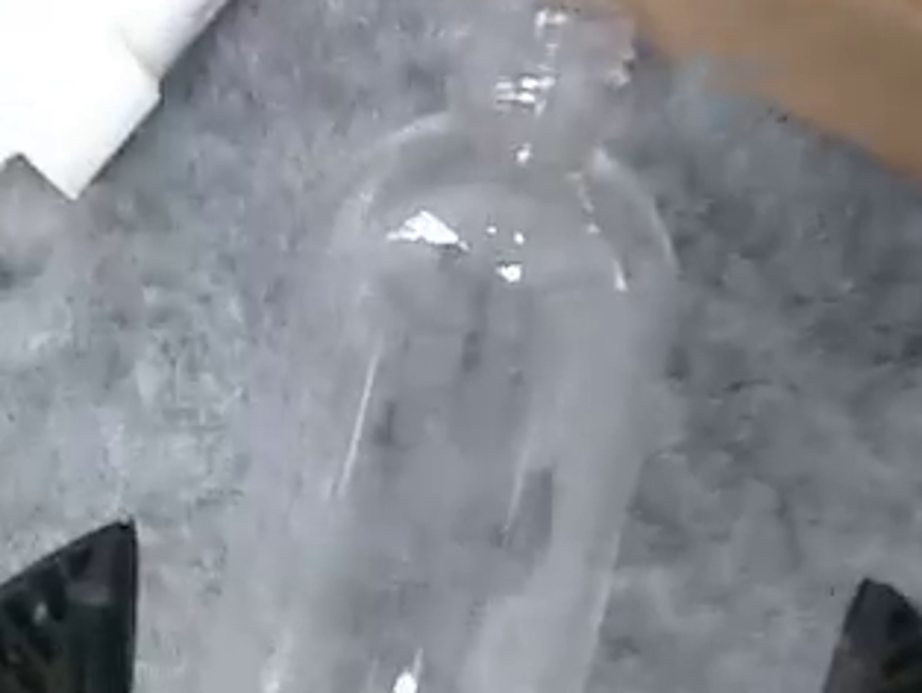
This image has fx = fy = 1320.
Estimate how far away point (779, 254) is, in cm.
17.0
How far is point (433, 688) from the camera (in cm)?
17.4
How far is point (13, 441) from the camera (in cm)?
17.0
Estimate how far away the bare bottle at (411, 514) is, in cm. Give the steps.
Physical size ~ 4.9 cm
Opposite edges: (247, 475), (613, 563)
Size in the image = sqrt((613 - 247)**2 + (563 - 475)**2) = 376 px
Depth = focal length * physical size / size in the image = 1320 * 4.9 / 376 = 17.2 cm
